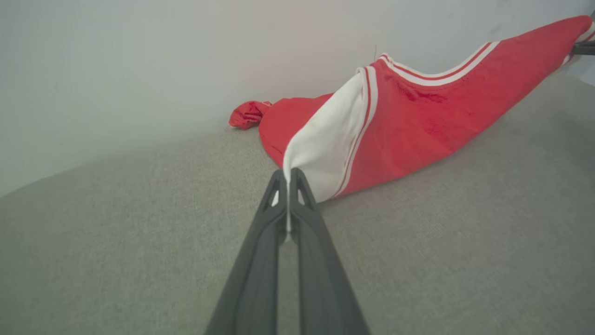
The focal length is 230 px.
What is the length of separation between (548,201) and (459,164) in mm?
93

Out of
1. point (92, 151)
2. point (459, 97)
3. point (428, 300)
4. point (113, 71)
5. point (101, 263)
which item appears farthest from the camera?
point (92, 151)

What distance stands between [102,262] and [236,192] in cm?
13.1

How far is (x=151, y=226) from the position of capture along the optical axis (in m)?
0.216

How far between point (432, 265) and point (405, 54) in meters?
0.538

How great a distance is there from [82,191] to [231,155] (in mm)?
178

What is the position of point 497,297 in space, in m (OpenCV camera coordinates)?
(0.155, 0.106, 0.165)

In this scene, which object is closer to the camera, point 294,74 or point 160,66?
point 160,66

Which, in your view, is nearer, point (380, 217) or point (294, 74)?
point (380, 217)

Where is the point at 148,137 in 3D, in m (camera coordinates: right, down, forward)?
(-0.318, -0.047, 0.480)

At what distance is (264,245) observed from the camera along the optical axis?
0.067m

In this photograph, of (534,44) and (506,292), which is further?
(534,44)

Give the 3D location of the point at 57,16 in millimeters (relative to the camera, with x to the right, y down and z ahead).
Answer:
(-357, -212, 312)

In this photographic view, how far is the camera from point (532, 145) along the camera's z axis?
290 millimetres

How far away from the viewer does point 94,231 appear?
21.4 centimetres

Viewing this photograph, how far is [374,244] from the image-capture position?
0.197 metres

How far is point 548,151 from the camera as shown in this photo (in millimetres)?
281

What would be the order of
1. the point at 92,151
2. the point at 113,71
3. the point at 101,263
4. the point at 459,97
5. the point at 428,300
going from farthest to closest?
1. the point at 92,151
2. the point at 113,71
3. the point at 459,97
4. the point at 101,263
5. the point at 428,300

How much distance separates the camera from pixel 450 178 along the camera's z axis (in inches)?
9.82

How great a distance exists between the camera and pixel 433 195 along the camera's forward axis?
234 mm

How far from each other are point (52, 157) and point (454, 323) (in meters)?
0.687

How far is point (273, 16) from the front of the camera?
413 mm

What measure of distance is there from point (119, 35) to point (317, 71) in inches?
14.55
